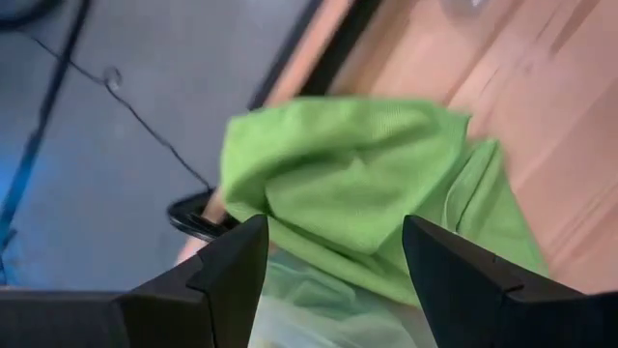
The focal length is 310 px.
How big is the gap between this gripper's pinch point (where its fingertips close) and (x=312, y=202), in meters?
0.163

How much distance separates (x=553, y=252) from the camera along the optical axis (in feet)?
0.852

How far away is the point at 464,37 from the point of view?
0.255 metres

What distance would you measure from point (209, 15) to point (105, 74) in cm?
56.8

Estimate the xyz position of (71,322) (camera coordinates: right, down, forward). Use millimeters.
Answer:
(-27, 16, 35)

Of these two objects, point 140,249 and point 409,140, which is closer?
point 409,140

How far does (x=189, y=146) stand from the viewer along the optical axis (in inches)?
51.88

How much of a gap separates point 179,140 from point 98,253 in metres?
0.769

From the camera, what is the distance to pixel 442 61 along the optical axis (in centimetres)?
26.2

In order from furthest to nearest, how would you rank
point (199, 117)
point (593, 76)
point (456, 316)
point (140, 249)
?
point (140, 249) > point (199, 117) > point (593, 76) > point (456, 316)

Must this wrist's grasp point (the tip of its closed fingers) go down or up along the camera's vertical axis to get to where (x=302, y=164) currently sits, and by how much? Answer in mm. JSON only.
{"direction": "up", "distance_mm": 29}

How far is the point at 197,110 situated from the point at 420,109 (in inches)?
46.60

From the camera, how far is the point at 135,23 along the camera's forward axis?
4.272 feet

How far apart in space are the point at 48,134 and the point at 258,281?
6.317 feet

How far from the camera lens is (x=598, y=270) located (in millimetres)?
253

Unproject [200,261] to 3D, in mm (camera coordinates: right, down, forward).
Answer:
(-25, 19, 70)

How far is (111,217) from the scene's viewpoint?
1491mm

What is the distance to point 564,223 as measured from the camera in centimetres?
25.5

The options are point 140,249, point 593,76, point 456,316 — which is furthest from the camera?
point 140,249

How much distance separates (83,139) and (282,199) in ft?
5.253

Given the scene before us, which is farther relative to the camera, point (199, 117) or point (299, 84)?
point (199, 117)

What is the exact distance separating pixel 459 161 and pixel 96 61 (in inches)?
64.50

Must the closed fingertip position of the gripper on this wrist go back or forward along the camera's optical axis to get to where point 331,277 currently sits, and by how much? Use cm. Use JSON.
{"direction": "forward", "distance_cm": 15.3}

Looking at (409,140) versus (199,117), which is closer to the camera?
(409,140)

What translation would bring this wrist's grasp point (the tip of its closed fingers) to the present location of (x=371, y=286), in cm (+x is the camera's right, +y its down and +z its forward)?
(4.0, 7.3, 15.2)

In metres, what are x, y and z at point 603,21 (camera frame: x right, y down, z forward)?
(0.217, -0.115, 0.231)

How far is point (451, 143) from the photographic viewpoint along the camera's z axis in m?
0.258
